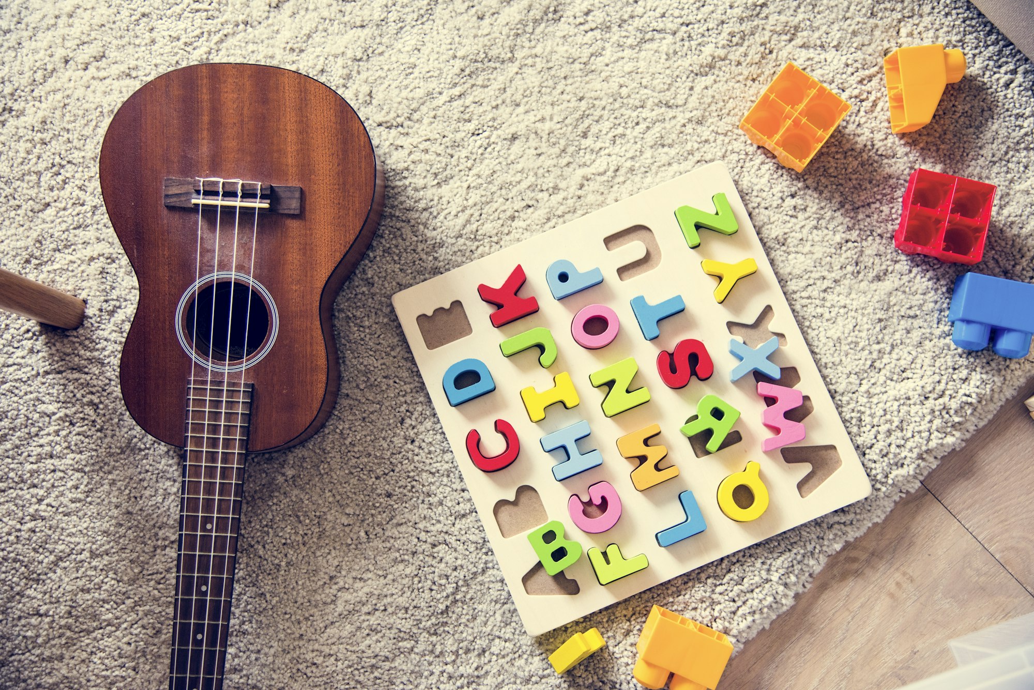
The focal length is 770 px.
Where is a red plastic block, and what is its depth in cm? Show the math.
Pixel: (945, 217)
Edge pixels: (900, 220), (989, 214)
Apparent span = sqrt((989 - 900)^2 + (220 - 214)^2) = 89 px
True span ≈ 6.6 cm
Depth = focal length * true span / apparent span = 770 * 6.6 / 89 = 57.1 cm
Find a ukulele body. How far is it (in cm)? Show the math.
Pixel: (237, 241)
Edge pixels: (240, 64), (249, 451)
Apparent span = sqrt((249 - 240)^2 + (451 - 64)^2) = 387 px
True span ≈ 26.4 cm
Depth = focal length * true span / apparent span = 770 * 26.4 / 387 = 52.5 cm
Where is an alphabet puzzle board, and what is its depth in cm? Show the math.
Pixel: (624, 411)
Edge pixels: (434, 279), (819, 515)
Apparent span = sqrt((819 - 434)^2 + (515 - 279)^2) = 452 px
True span ≈ 33.6 cm
Depth = focal length * true span / apparent span = 770 * 33.6 / 452 = 57.2 cm
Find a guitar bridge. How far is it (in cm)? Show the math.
Pixel: (230, 195)
Edge pixels: (162, 190), (301, 199)
Apparent span = sqrt((301 - 162)^2 + (199 - 190)^2) = 139 px
True span ≈ 9.4 cm
Depth = focal length * true span / apparent span = 770 * 9.4 / 139 = 52.1 cm
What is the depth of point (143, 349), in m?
0.525
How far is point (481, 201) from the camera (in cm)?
59.7
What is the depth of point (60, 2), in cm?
61.2
